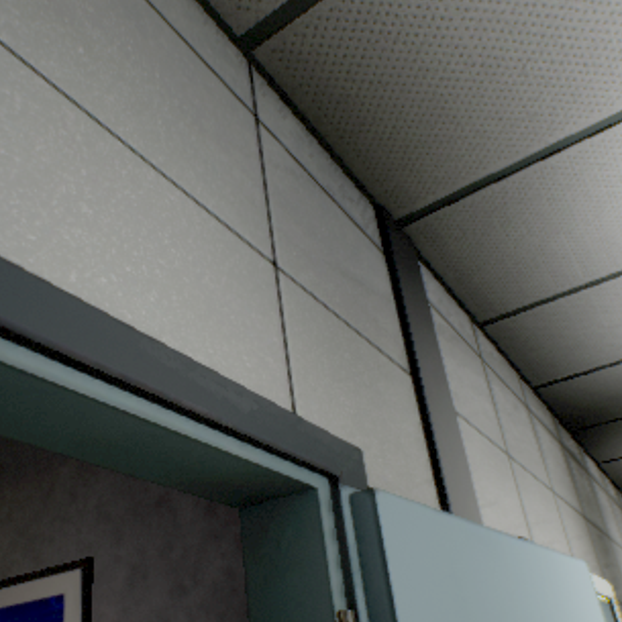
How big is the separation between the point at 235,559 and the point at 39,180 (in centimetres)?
171

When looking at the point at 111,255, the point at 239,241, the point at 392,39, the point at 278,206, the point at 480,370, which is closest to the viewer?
the point at 111,255

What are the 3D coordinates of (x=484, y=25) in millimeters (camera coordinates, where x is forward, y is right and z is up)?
(1976, 446, 756)

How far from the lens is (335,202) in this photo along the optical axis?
7.09 ft

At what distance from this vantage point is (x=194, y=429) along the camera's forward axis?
3.38 feet

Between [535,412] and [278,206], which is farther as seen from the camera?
[535,412]

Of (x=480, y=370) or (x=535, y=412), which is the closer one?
(x=480, y=370)

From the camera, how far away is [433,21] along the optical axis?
1933 mm

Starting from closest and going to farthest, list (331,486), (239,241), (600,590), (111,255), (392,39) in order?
1. (111,255)
2. (331,486)
3. (239,241)
4. (392,39)
5. (600,590)

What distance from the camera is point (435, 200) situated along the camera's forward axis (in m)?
2.56

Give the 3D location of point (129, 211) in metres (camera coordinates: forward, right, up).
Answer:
(1.12, -0.32, 0.17)

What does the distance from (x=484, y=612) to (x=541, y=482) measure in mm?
2084

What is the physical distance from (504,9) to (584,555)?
2991 mm

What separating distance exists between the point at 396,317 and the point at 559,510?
1969 millimetres

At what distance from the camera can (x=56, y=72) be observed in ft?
3.56

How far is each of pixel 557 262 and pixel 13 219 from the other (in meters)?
2.60

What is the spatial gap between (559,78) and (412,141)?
17.3 inches

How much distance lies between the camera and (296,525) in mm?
1307

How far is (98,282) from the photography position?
0.97 m

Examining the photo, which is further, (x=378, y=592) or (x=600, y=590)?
(x=600, y=590)

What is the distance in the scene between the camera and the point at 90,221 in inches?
39.7

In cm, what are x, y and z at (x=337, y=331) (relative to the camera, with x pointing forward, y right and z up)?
(176, 6, -6)

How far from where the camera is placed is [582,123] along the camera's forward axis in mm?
2354
